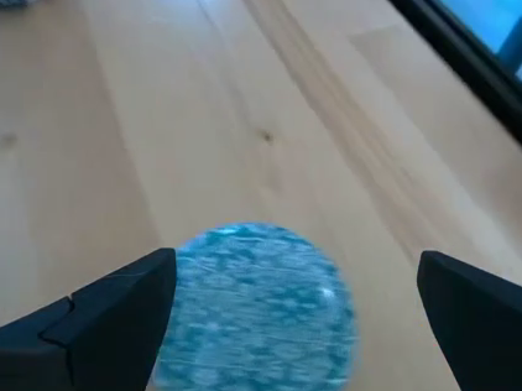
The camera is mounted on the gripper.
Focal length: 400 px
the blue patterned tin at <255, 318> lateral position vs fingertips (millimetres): left by 11
